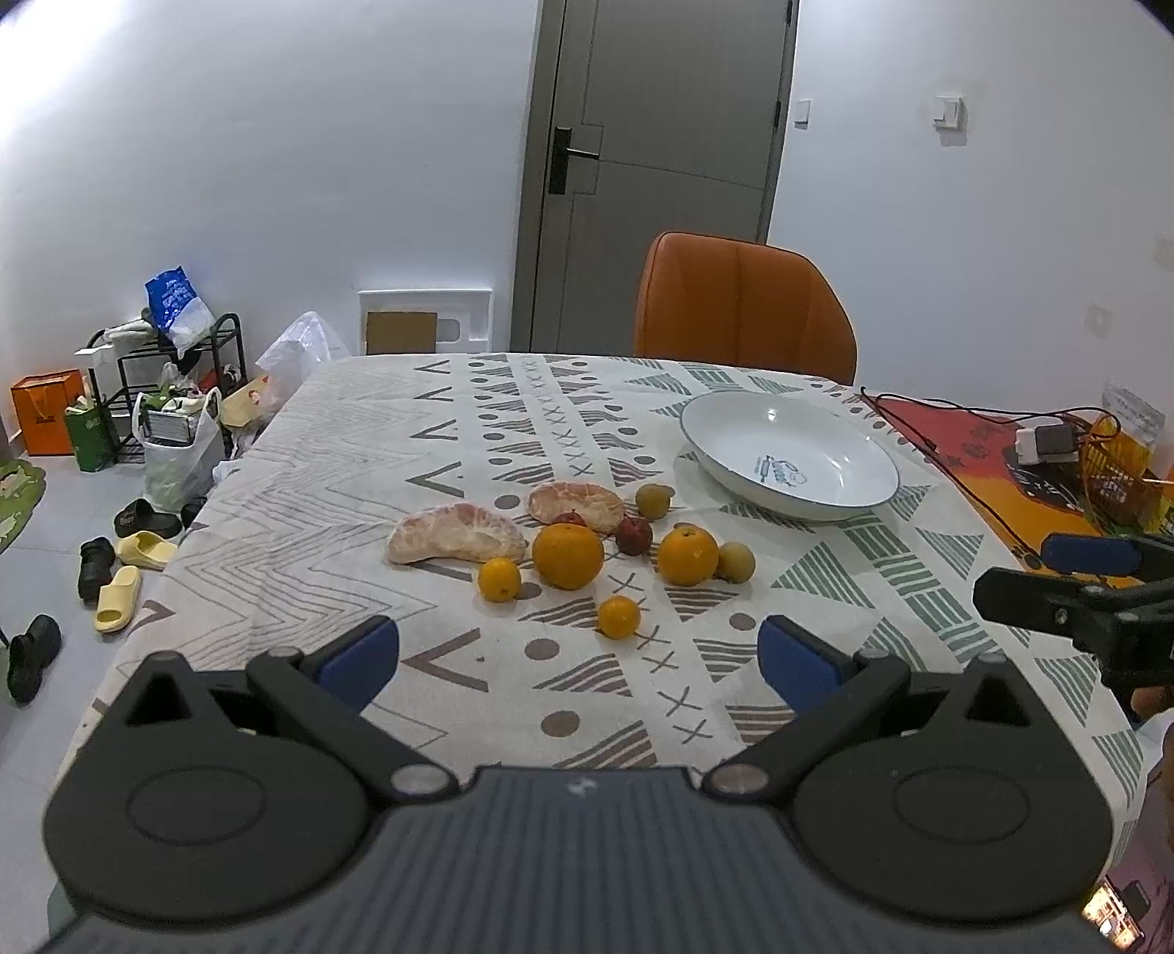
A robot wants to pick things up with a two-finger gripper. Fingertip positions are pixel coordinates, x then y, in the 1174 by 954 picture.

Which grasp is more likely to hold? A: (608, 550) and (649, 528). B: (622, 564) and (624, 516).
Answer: A

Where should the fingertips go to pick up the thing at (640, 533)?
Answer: [[599, 541], [664, 538]]

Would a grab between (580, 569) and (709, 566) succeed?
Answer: No

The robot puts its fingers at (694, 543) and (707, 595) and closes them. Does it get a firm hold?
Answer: Yes

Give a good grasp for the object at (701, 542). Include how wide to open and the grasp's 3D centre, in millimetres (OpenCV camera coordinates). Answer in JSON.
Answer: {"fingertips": [[641, 564], [763, 566]], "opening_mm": 85, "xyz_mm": [80, 49, 346]}

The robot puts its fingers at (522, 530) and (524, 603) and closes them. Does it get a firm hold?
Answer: No

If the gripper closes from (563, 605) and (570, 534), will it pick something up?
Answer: Yes

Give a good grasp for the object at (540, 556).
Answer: [[527, 539], [588, 605]]

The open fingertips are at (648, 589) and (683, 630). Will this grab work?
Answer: No

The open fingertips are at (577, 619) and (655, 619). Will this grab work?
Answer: Yes

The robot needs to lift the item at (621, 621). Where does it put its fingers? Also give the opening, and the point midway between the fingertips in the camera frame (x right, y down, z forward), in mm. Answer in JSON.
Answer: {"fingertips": [[583, 599], [655, 644]], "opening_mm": 51, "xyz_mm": [21, 74, 303]}

